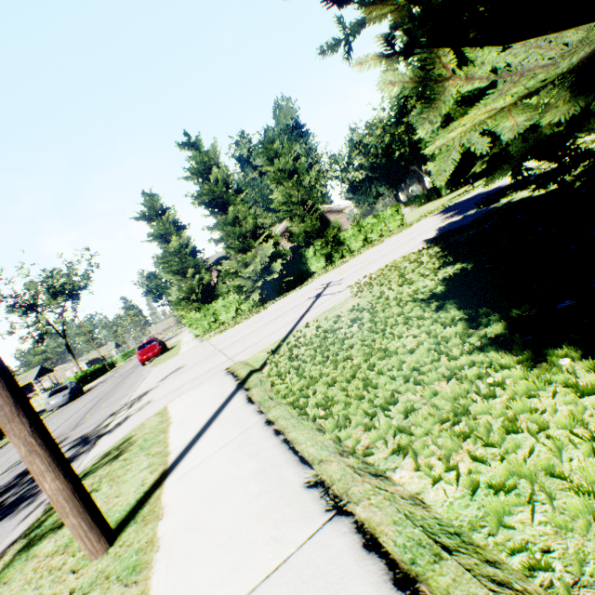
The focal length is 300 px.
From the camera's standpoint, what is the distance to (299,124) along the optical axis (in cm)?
7194

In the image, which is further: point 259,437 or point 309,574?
point 259,437

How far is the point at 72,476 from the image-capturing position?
2.40m

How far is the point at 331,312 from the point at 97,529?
18.7ft

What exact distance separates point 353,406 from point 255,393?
6.16 feet

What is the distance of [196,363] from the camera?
405 inches

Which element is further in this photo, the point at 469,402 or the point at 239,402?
the point at 239,402

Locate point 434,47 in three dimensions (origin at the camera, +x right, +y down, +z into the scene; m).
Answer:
(1.01, -1.84, 2.20)

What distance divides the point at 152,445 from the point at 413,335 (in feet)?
12.8

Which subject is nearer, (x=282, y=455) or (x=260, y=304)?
(x=282, y=455)

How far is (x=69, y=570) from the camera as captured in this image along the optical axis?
7.89ft

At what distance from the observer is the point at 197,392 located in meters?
5.94

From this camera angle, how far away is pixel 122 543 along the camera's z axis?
2.39 meters

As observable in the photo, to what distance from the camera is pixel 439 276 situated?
5609 millimetres

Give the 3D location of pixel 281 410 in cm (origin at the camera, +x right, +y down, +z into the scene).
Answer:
(-18, 124, 326)

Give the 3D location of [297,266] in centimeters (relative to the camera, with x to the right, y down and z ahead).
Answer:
(-4, -259, 2473)

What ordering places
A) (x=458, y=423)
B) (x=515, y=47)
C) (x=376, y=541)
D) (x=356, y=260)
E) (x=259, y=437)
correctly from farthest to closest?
(x=356, y=260)
(x=259, y=437)
(x=458, y=423)
(x=376, y=541)
(x=515, y=47)

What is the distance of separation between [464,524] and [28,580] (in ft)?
11.7

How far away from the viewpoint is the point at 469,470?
1.60 meters

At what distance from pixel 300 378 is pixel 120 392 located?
12.7m

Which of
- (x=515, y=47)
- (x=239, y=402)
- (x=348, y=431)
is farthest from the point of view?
(x=239, y=402)

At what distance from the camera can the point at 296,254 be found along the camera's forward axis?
87.8 ft

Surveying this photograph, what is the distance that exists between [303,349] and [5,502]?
20.7 feet
